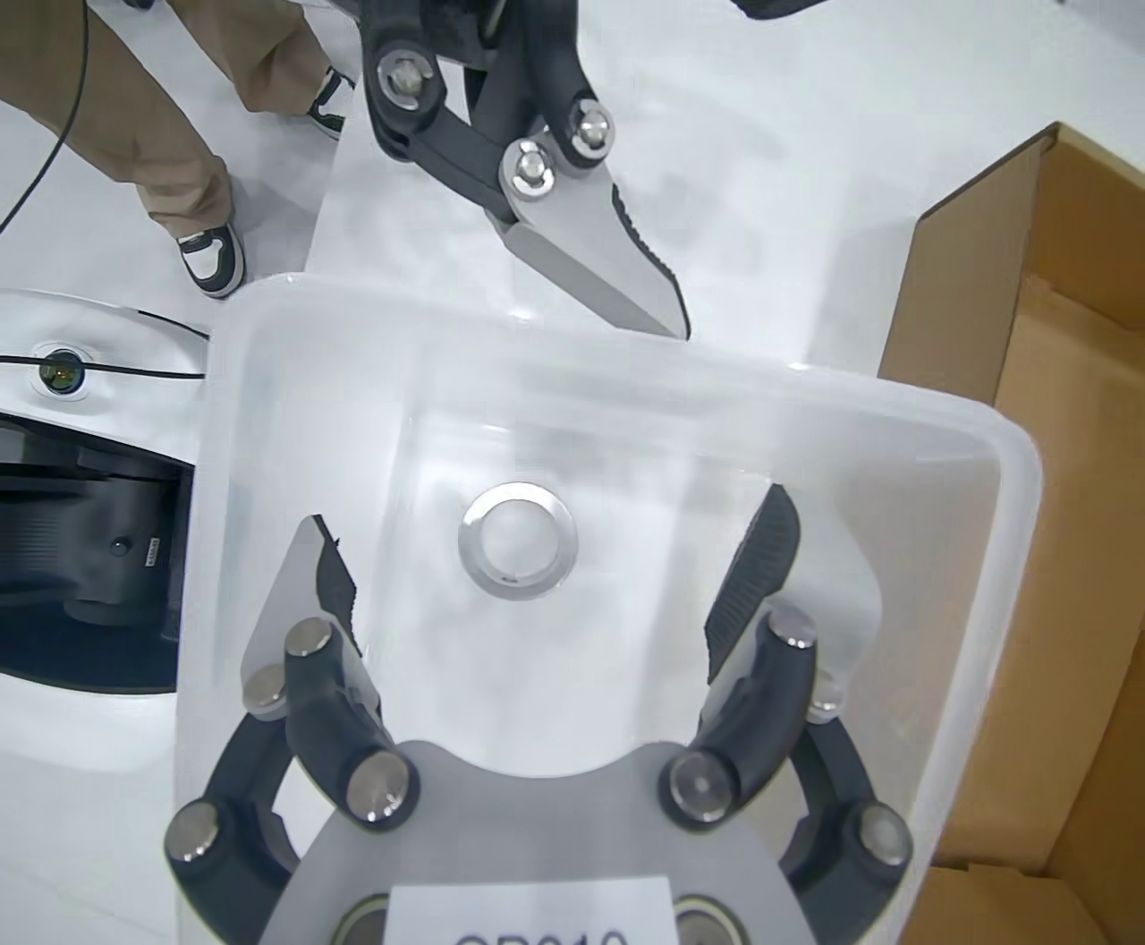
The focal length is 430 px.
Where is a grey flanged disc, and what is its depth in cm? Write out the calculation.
Position in the image: (506, 585)
Edges: (475, 499), (559, 582)
Apparent size = sqrt((559 - 475)**2 + (582 - 499)**2) = 118 px
Real size ~ 5.2 cm
Distance = focal length * real size / apparent size = 430 * 5.2 / 118 = 18.9 cm
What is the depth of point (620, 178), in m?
0.188
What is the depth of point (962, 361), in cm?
14.2
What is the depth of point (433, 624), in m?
0.192
